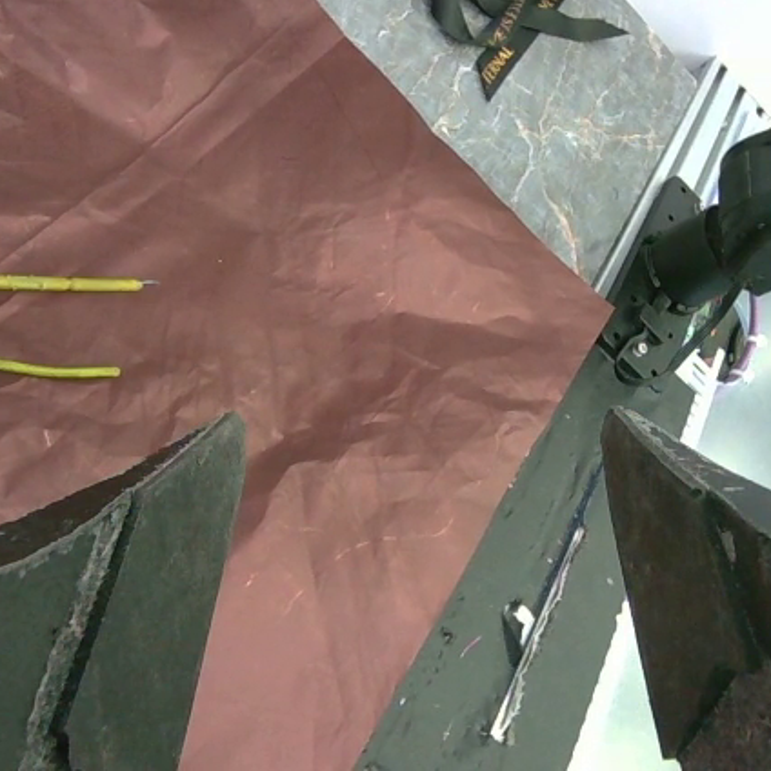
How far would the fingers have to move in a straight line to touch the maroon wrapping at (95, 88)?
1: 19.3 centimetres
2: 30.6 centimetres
2
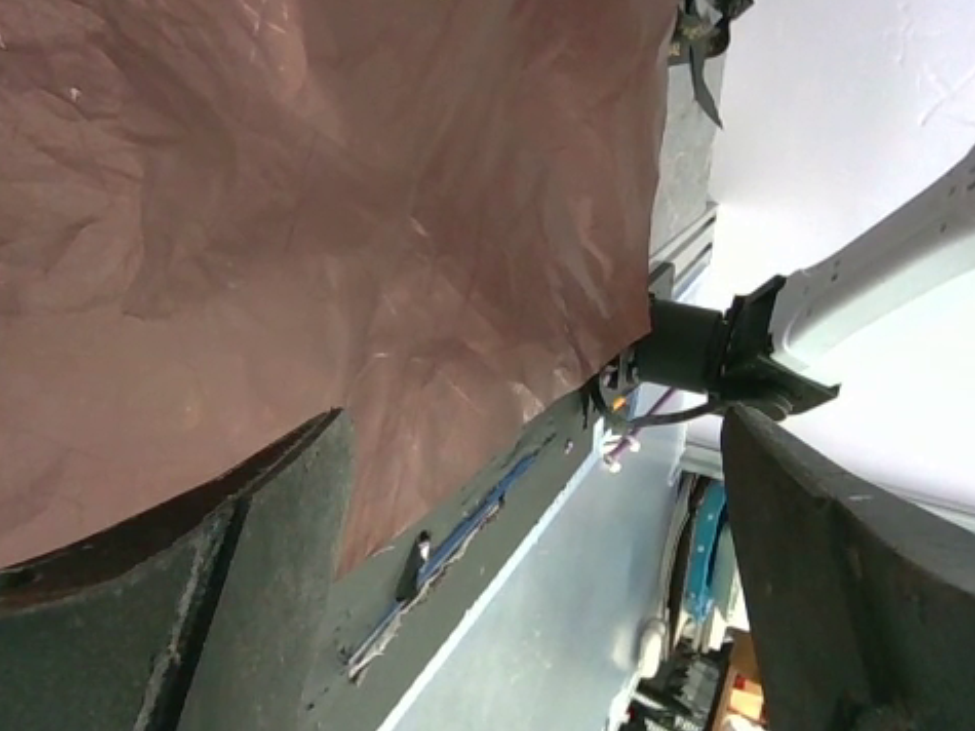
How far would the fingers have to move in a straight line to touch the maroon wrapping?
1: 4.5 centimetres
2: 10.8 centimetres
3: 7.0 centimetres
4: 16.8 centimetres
2
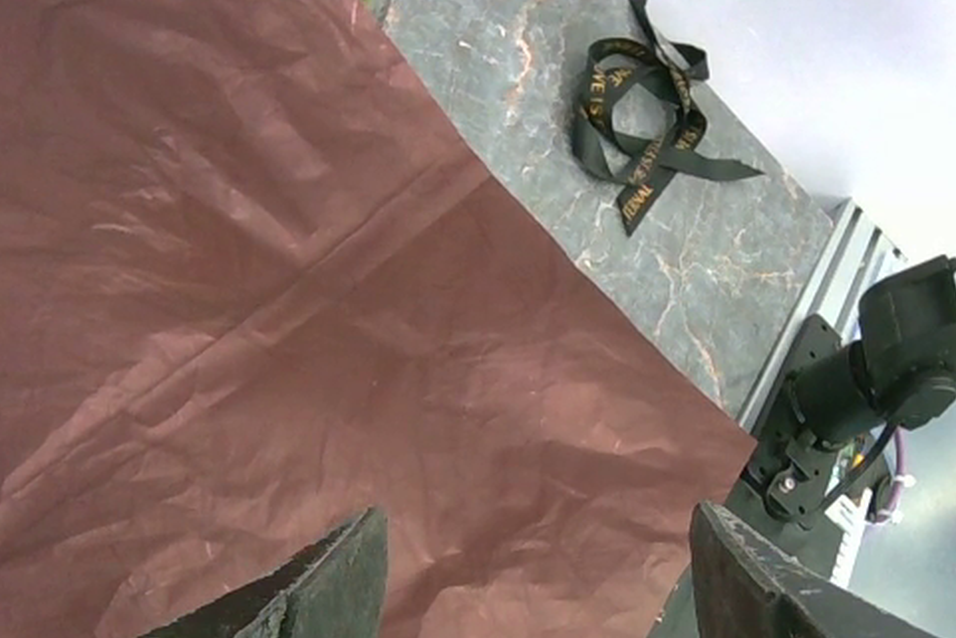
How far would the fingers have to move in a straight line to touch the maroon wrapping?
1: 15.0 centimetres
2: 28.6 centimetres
2
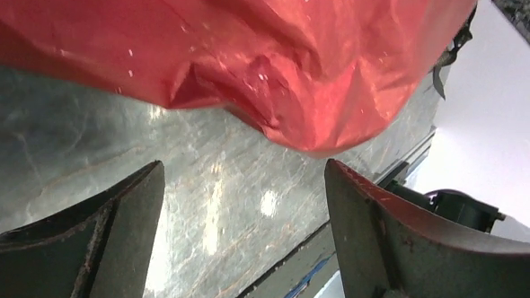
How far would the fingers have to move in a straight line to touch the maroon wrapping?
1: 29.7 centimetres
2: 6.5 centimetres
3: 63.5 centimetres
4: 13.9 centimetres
2
